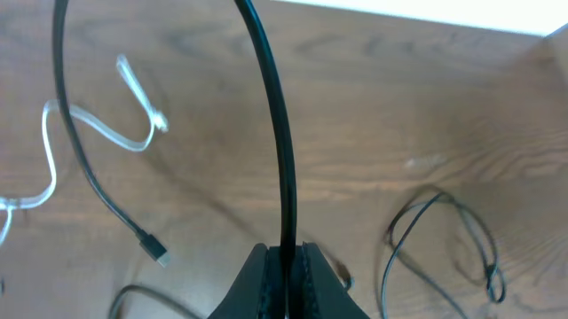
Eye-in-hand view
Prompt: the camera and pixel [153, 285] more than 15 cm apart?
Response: yes

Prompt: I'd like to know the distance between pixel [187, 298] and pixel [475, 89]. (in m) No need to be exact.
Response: 0.63 m

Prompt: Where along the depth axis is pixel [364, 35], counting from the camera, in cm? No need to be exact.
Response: 53 cm

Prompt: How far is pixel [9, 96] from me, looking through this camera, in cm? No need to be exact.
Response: 32 cm

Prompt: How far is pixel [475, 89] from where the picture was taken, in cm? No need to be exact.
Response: 57 cm

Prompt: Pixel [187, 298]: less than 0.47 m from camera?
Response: yes

